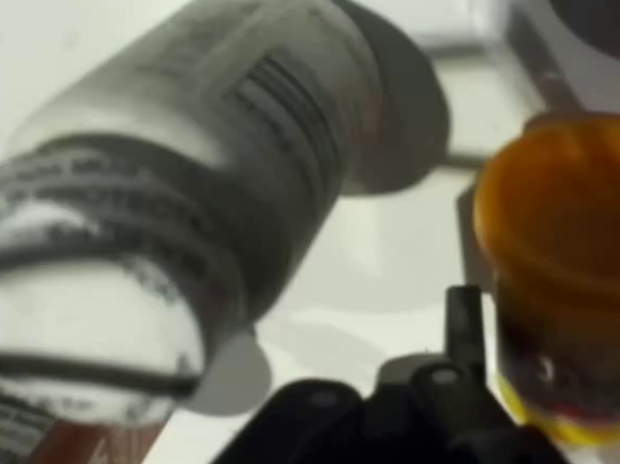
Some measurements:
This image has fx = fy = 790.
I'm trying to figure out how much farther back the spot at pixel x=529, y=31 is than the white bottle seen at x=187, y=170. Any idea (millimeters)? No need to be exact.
45
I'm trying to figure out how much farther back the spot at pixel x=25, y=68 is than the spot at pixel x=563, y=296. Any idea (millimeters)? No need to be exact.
67
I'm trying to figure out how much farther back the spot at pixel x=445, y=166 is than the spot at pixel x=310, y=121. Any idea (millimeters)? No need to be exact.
46
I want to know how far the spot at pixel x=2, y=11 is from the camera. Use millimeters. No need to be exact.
189
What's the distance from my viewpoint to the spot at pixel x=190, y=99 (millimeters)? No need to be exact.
112
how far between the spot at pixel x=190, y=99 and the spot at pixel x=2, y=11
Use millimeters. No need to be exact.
97
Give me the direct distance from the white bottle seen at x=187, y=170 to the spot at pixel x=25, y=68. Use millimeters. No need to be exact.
108
